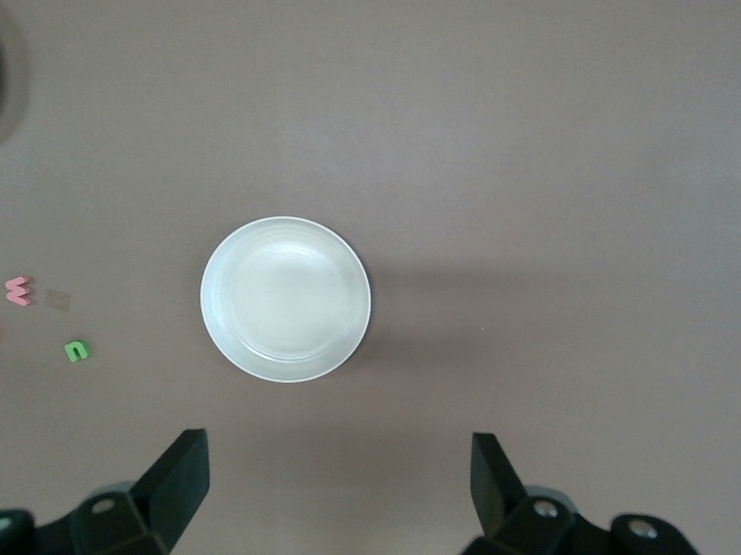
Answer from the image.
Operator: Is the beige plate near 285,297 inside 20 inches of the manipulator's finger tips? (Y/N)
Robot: Y
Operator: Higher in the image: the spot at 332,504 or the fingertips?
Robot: the fingertips
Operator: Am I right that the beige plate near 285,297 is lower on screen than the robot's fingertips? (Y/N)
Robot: N
